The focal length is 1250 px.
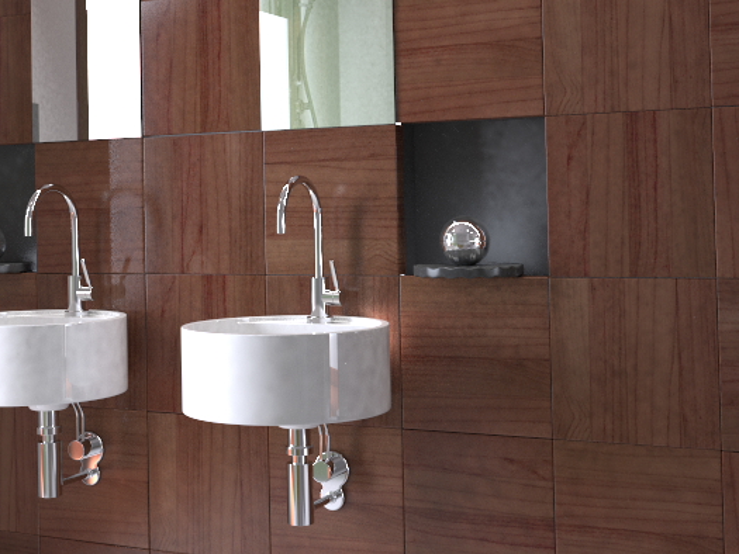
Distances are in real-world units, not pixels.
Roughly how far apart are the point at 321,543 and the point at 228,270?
622 millimetres

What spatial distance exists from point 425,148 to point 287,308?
1.51ft

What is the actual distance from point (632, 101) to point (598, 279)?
0.35 meters

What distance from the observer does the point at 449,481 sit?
2605 millimetres

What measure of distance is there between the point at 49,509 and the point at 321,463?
78 centimetres

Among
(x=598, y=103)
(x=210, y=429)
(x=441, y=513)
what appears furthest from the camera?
(x=210, y=429)

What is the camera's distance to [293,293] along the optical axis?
272cm

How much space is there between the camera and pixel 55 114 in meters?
2.94

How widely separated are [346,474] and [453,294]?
0.45 m

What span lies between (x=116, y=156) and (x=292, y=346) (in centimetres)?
85

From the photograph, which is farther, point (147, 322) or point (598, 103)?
point (147, 322)

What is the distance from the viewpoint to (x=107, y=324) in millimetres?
2664

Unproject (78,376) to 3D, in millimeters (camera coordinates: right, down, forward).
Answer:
(-610, 208, 2603)

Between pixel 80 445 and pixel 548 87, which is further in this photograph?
pixel 80 445

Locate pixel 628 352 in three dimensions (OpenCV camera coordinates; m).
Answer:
(0.49, 0.14, 2.44)

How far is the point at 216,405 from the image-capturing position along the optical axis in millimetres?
2339

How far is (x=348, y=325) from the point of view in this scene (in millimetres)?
2586

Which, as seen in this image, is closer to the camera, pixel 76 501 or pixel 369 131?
pixel 369 131

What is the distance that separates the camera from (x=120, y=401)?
2918 millimetres

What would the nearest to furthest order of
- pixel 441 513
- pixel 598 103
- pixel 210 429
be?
pixel 598 103, pixel 441 513, pixel 210 429

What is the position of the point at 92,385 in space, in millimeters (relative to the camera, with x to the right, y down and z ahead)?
(-586, 231, 2629)

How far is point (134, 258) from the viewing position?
9.46 feet

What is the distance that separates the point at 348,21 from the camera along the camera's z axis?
2.63 metres
